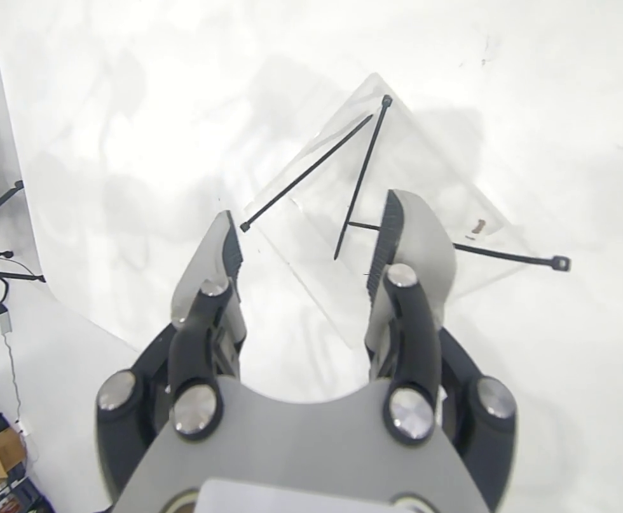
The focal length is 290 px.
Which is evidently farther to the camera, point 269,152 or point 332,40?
point 269,152

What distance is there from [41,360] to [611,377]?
339.9 centimetres

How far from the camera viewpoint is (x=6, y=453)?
123.10 inches

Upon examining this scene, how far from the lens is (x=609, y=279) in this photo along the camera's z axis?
0.13 m

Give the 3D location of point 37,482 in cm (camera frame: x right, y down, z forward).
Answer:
(-295.5, 237.7, 341.7)

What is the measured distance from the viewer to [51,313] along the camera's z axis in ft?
7.04

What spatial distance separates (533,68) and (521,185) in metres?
0.05

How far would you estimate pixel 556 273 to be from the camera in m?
0.14

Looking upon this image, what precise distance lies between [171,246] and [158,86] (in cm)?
13.4

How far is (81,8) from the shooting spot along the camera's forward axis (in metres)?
0.20

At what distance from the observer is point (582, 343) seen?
0.15m

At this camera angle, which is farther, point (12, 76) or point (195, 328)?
point (12, 76)

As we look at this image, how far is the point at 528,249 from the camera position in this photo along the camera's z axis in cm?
13.9

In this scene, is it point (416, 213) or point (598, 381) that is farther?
point (598, 381)

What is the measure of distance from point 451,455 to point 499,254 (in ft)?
0.37

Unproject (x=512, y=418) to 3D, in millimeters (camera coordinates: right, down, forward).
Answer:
(47, 37, 75)

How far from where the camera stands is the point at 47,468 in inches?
123.62
